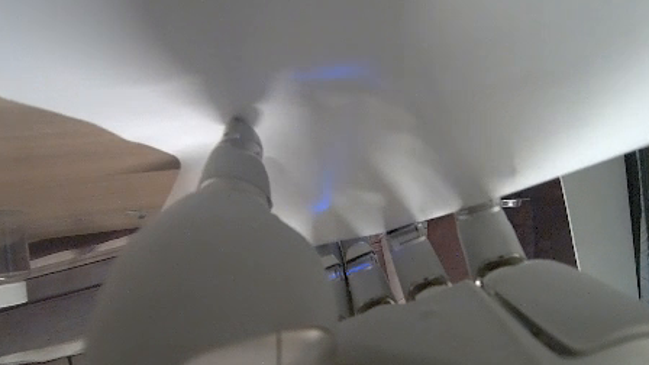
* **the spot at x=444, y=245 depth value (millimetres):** 747
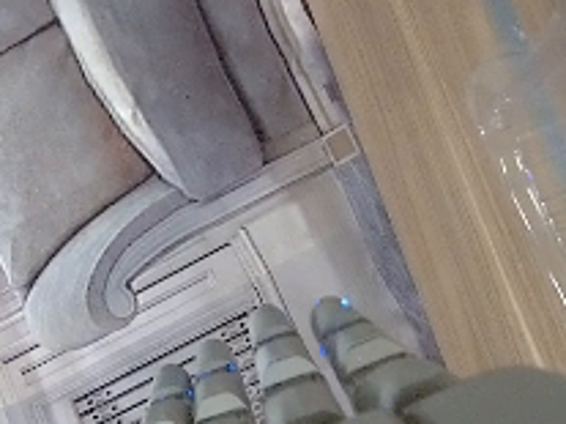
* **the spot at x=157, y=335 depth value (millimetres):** 542
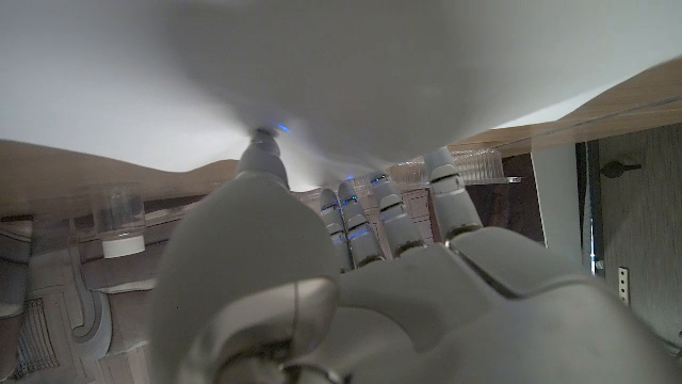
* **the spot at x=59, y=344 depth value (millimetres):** 669
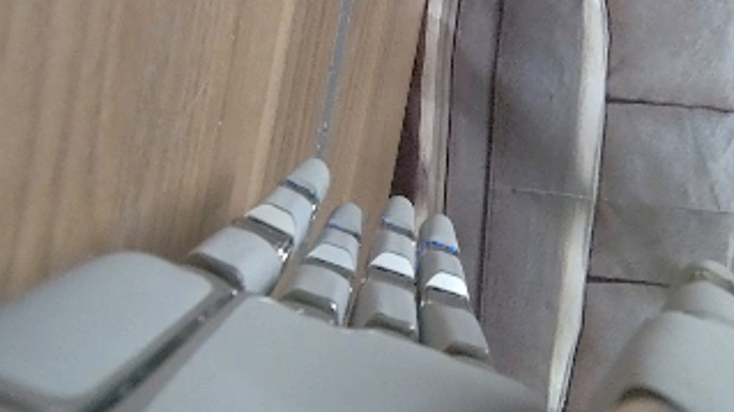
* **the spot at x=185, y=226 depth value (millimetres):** 202
